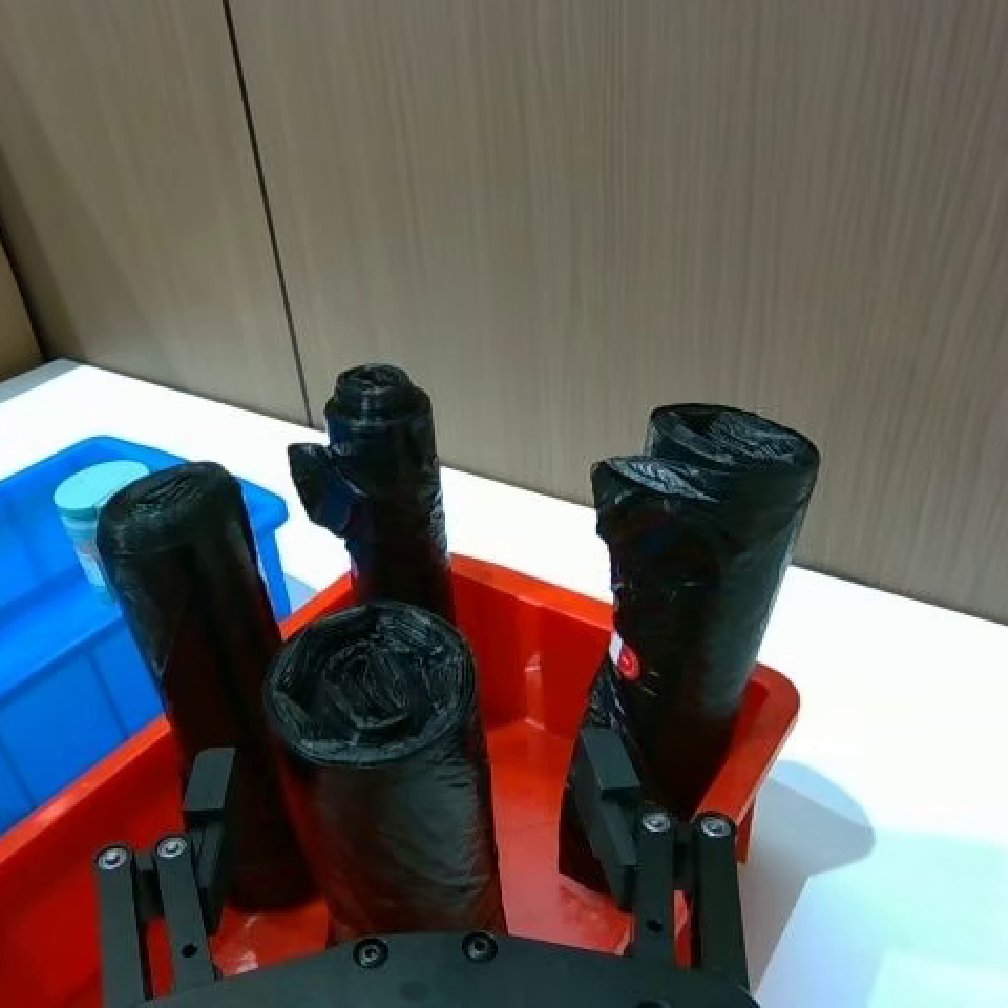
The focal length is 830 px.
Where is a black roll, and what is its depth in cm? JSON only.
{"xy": [383, 765], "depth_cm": 14.3}
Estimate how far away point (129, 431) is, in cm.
70.5
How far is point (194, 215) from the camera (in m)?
0.633
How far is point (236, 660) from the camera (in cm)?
24.4
